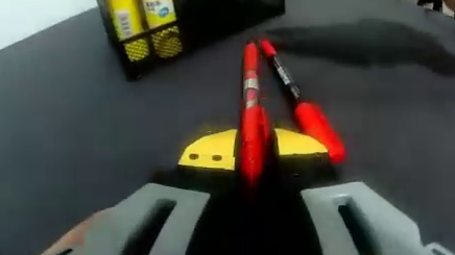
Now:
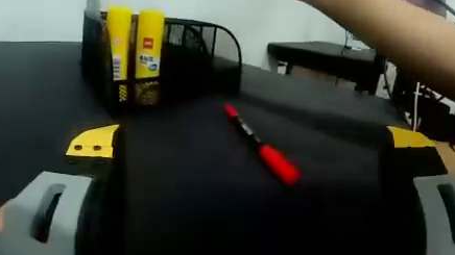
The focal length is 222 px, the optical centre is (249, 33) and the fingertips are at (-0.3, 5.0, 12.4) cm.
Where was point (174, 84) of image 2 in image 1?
[201, 23]
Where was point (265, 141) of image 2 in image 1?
[303, 96]
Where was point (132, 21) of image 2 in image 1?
out of view
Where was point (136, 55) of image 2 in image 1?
[143, 3]
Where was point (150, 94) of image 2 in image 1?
[171, 42]
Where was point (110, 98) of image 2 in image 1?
[125, 59]
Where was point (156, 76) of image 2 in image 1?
[171, 21]
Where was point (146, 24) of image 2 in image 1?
out of view
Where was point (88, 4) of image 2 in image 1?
out of view
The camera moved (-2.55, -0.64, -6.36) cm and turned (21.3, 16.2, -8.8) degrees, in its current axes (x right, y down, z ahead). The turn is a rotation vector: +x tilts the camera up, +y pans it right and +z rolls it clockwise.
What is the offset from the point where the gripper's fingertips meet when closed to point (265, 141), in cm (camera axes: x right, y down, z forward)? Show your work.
Same point in image 1: (303, 96)
Lens distortion: too large to triangulate
Depth by eye ≈ 20.0 cm
Right of the camera ≈ 1.6 cm
Down from the camera ≈ 10.8 cm
Offset = (right, down, depth) − fingertips = (1.6, 10.8, 20.0) − (-0.3, 5.0, 12.4) = (1.9, 5.8, 7.6) cm
Between the fingers? no
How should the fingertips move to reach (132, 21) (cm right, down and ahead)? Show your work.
Same point in image 1: out of view, so can't triangulate
Depth by eye ≈ 23.1 cm
Right of the camera ≈ -13.6 cm
Down from the camera ≈ -1.4 cm
Offset = (right, down, depth) − fingertips = (-13.6, -1.4, 23.1) − (-0.3, 5.0, 12.4) = (-13.3, -6.4, 10.7) cm
Between the fingers? no
